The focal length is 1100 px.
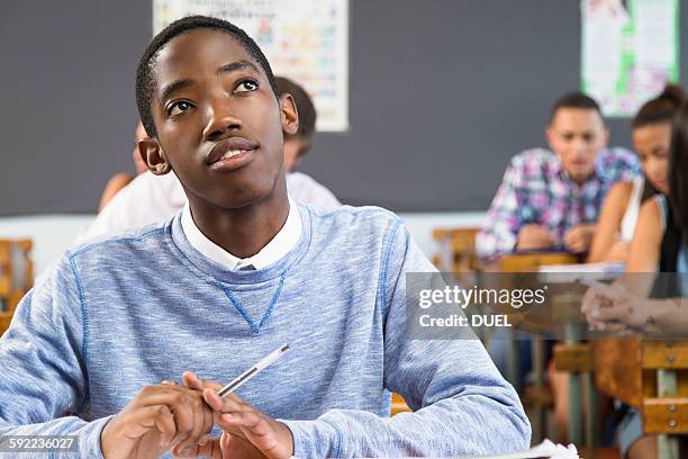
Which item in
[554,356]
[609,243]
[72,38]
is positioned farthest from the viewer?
[72,38]

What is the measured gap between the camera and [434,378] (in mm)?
1132

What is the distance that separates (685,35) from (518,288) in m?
4.65

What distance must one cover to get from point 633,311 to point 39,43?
408 centimetres

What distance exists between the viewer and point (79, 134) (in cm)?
495

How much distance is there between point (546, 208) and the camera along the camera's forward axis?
470cm

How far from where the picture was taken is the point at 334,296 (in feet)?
3.89

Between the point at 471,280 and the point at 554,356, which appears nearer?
the point at 471,280

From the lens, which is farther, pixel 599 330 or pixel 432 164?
pixel 432 164

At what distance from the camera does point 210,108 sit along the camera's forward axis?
1.07m

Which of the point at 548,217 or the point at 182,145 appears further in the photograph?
the point at 548,217

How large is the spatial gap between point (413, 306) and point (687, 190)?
1572 millimetres

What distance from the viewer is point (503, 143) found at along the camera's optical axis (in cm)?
530

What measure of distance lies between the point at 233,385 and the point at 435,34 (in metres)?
4.41

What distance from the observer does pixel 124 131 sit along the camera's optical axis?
494 centimetres

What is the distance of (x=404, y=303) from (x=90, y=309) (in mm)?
335

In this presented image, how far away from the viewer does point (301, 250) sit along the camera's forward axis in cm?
119

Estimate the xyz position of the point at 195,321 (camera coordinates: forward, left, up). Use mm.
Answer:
(1148, 155, -95)

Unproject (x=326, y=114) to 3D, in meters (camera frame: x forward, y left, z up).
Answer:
(5.19, 0.08, 0.54)

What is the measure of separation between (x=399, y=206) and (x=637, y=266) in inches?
91.3

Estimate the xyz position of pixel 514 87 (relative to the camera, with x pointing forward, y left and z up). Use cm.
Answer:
(528, -82, 68)

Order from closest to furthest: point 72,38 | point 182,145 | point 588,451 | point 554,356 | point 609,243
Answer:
point 182,145 < point 588,451 < point 554,356 < point 609,243 < point 72,38

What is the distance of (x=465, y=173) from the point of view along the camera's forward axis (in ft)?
17.3
